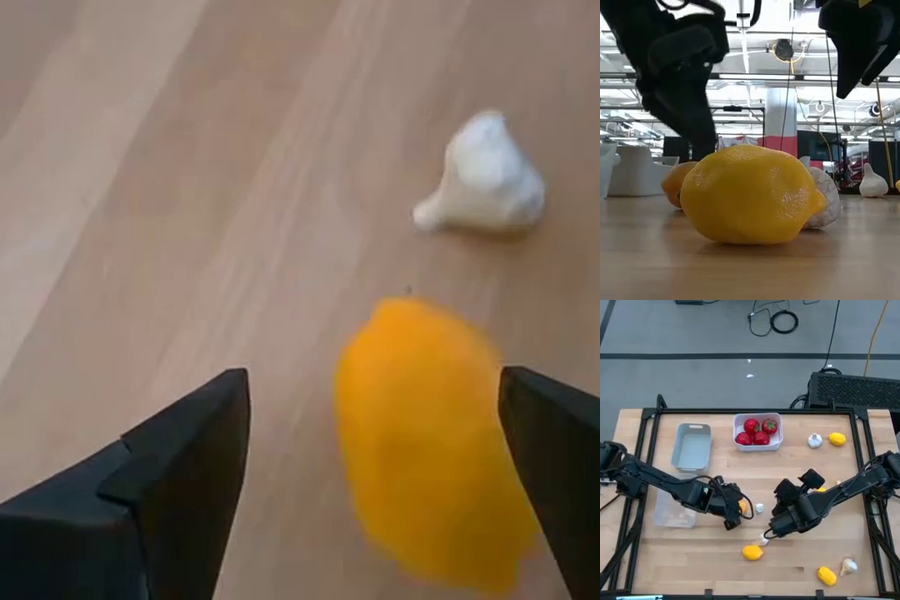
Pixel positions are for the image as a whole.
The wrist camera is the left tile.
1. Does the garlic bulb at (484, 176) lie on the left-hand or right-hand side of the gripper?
right
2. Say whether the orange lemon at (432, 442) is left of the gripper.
no
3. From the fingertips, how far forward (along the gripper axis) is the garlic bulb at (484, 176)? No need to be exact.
6 centimetres
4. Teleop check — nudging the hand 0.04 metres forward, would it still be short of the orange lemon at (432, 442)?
no
